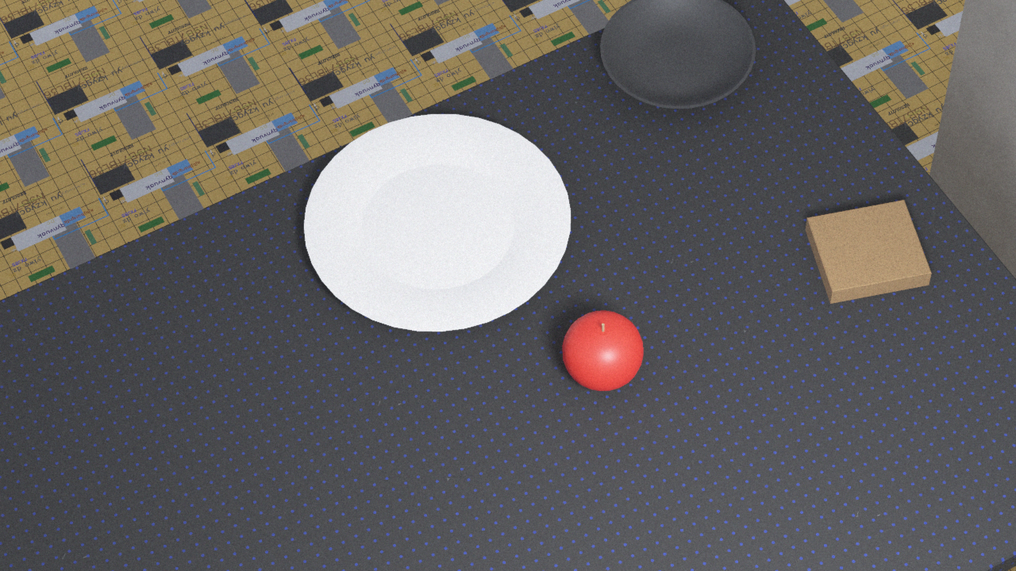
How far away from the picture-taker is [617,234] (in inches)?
87.25

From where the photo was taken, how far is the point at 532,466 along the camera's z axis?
207.8 cm

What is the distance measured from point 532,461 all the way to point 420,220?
0.935 ft

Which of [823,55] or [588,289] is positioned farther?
[823,55]

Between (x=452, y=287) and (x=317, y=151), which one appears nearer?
(x=452, y=287)

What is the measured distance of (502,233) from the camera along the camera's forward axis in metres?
2.22

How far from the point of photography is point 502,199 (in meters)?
2.24

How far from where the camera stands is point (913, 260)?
2.16 metres

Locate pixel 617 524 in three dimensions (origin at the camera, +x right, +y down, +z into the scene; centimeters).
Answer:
(9.7, 21.0, 204.3)

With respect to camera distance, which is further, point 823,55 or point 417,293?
point 823,55

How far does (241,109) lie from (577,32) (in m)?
0.50

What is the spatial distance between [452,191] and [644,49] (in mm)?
258

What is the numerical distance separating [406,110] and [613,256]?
1182 millimetres

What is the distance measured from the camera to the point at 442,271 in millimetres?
2193

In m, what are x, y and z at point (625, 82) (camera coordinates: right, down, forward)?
(0.116, -0.200, 2.299)

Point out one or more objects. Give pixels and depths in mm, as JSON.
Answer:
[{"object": "box", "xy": [867, 251], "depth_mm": 2170}, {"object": "plate", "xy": [437, 222], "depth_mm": 2225}]

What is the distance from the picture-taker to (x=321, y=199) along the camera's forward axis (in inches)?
87.89

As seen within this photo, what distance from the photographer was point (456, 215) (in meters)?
2.23
